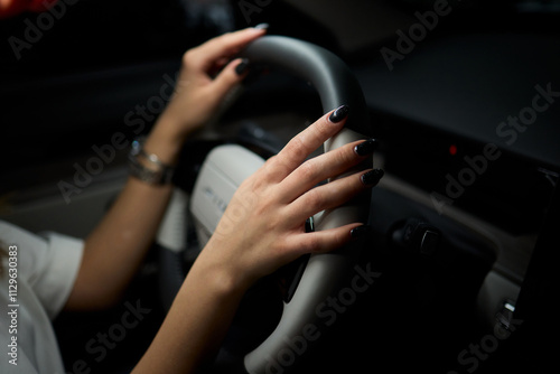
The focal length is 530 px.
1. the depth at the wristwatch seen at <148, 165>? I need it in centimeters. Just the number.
61.0
